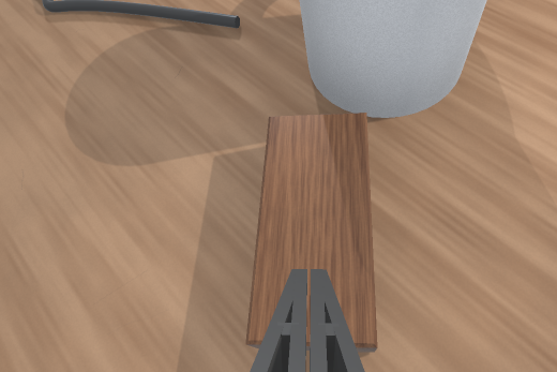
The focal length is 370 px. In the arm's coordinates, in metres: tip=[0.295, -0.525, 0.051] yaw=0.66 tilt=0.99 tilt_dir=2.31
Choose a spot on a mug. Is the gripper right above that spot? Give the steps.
Mug: at (391, 16)
Where the gripper would land if it went straight down: (319, 308)
Offset right in the image ≈ 0.027 m
Offset up in the image ≈ 0.092 m
Image right, in the arm's axes = (cos(yaw), sin(yaw)) = (cos(0.66), sin(0.66)) = (0.790, 0.613)
Image up, in the arm's axes = (-sin(yaw), cos(yaw)) = (-0.613, 0.790)
Move = offset right × image right + offset up × image up = 0.027 × (0.790, 0.613) + 0.092 × (-0.613, 0.790) = (-0.035, 0.089) m
Target = tip + move = (0.295, -0.525) + (-0.035, 0.089) = (0.260, -0.436) m
Length of the move = √((-0.035)² + 0.089²) = 0.096 m
Lined up (within 0.02 m)? 0.096 ≥ 0.02, so no
